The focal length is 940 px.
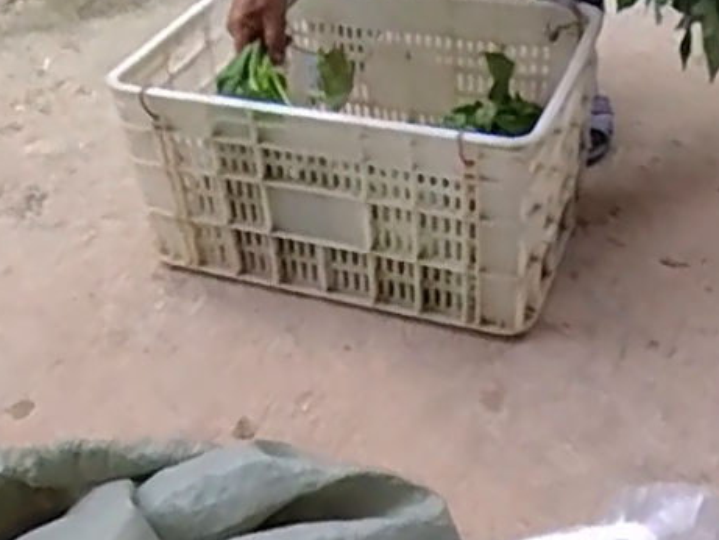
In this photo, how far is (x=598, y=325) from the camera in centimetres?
125.0

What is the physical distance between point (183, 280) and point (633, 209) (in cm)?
68.4

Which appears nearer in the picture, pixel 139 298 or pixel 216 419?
pixel 216 419

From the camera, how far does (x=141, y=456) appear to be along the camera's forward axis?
908 mm

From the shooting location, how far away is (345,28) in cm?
141.0

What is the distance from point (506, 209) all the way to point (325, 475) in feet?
1.451

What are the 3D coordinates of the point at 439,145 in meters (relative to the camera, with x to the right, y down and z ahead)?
(0.093, -0.145, 1.095)

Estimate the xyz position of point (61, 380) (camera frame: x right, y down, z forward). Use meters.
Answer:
(-0.388, 0.143, 1.240)

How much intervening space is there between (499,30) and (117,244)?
2.179 feet

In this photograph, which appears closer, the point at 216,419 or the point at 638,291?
the point at 216,419

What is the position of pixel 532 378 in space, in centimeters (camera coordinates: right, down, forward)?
(21.8, 13.6, 118.1)

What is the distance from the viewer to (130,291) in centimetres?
139.3

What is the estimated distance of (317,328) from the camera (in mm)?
1284

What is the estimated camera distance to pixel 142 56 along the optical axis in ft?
4.145

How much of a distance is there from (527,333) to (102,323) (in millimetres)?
576

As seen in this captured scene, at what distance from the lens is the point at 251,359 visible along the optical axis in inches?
48.74

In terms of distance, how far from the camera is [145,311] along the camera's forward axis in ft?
4.293

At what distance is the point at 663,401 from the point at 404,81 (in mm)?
648

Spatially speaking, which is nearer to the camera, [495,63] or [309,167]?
[309,167]

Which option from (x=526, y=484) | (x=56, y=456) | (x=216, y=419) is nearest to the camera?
(x=56, y=456)

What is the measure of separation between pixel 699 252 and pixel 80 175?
100.7 cm

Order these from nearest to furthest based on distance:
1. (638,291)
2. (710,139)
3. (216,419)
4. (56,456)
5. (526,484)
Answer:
(56,456) < (526,484) < (216,419) < (638,291) < (710,139)

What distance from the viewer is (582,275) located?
1.335 meters
